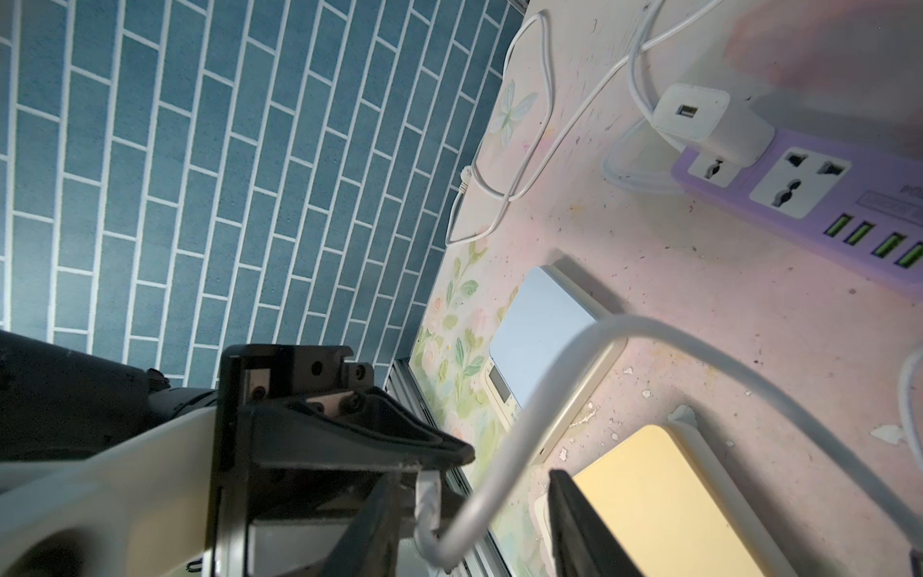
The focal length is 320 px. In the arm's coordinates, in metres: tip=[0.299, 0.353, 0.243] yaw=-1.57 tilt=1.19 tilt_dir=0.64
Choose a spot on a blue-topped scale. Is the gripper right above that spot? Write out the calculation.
Blue-topped scale: at (542, 330)
Going straight down, the gripper lands at: (753, 461)
Gap right in the picture ~ -0.141 m
Gap up in the picture ~ 0.111 m
Picture right, in the arm's axes = (cos(yaw), sin(yaw)) = (cos(-1.57), sin(-1.57)) = (0.001, -1.000)
Picture up, in the arm's axes = (-sin(yaw), cos(yaw)) = (1.000, 0.001)
Move = gap right * picture right + gap up * picture up = -0.141 * (0.001, -1.000) + 0.111 * (1.000, 0.001) = (0.111, 0.141) m
Target = tip + move = (0.299, 0.353) + (0.111, 0.141) = (0.410, 0.494) m
Distance to move = sqrt(0.111**2 + 0.141**2) = 0.179 m
Lined up (within 0.02 m)? 0.179 >= 0.02, so no
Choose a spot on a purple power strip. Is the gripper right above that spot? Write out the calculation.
Purple power strip: at (799, 190)
Going straight down, the gripper lands at: (753, 461)
Gap right in the picture ~ 0.069 m
Gap up in the picture ~ 0.145 m
Picture right, in the arm's axes = (cos(yaw), sin(yaw)) = (cos(-1.57), sin(-1.57)) = (0.001, -1.000)
Picture up, in the arm's axes = (-sin(yaw), cos(yaw)) = (1.000, 0.001)
Move = gap right * picture right + gap up * picture up = 0.069 * (0.001, -1.000) + 0.145 * (1.000, 0.001) = (0.145, -0.069) m
Target = tip + move = (0.299, 0.353) + (0.145, -0.069) = (0.444, 0.284) m
Distance to move = sqrt(0.145**2 + (-0.069)**2) = 0.161 m
Lined up (within 0.02 m)? 0.161 >= 0.02, so no
